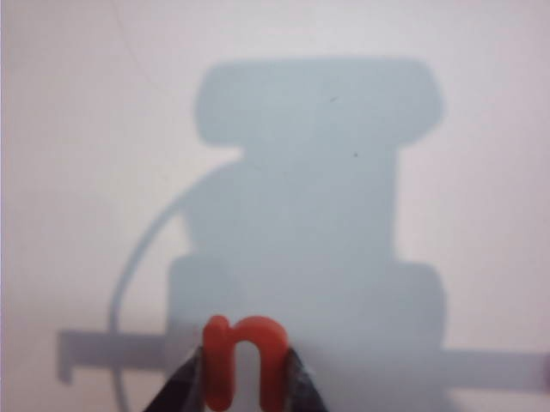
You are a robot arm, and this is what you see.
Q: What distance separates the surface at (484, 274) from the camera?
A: Roughly 13.2 centimetres
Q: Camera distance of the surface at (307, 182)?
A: Roughly 13.6 centimetres
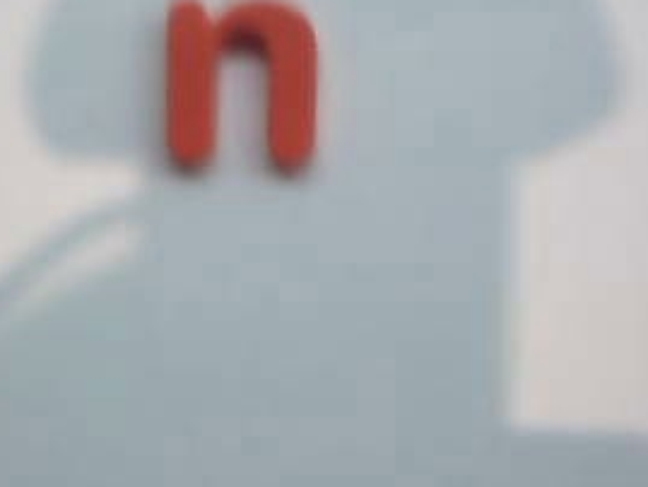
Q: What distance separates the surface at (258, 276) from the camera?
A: Roughly 16.1 centimetres
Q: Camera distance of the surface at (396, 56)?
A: Roughly 16.1 centimetres
